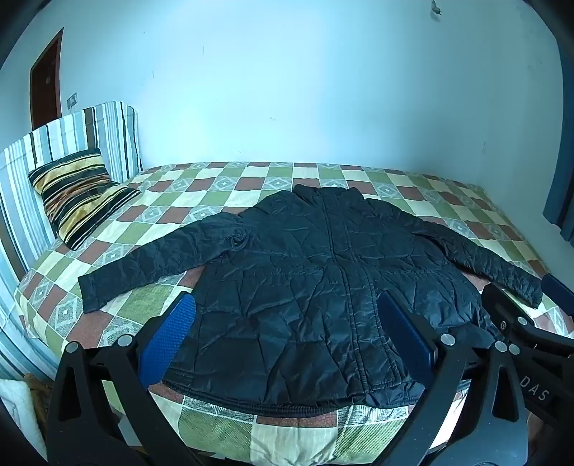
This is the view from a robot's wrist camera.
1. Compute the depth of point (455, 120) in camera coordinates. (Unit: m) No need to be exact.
approx. 0.71 m
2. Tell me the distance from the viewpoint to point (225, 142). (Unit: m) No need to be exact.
approx. 0.94 m
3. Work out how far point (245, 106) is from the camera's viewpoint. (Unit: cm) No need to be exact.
approx. 84 cm
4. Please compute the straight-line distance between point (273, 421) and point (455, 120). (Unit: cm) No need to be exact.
approx. 122 cm
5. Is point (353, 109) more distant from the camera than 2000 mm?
nope
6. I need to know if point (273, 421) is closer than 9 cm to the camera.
nope
